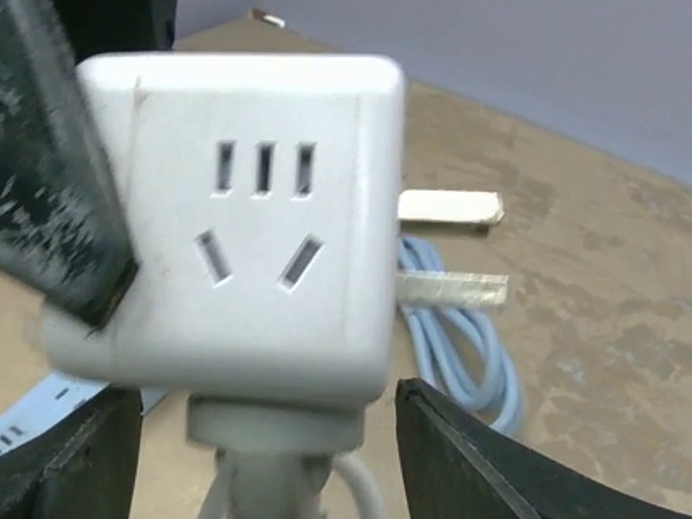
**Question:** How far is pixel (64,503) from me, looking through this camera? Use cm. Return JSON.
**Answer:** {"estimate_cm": 9.0}

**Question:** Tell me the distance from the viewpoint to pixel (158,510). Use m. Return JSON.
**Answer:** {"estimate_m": 0.325}

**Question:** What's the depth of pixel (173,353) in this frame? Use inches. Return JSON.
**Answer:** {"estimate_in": 4.2}

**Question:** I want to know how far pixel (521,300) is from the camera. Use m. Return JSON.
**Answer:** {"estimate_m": 0.459}

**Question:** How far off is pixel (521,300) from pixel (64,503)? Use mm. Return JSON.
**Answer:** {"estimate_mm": 397}

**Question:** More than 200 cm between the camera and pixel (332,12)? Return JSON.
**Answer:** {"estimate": false}

